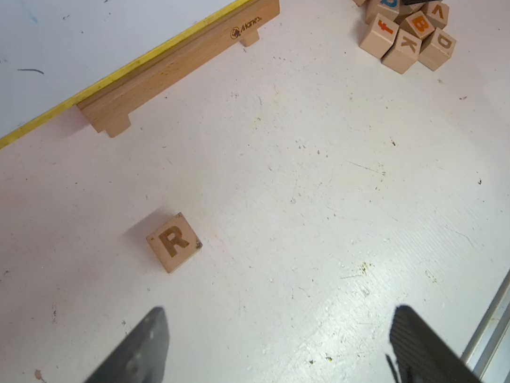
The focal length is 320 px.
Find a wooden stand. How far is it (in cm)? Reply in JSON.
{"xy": [107, 108], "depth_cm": 23.0}
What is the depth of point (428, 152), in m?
0.36
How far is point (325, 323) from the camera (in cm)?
27.3
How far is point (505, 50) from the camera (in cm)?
45.1
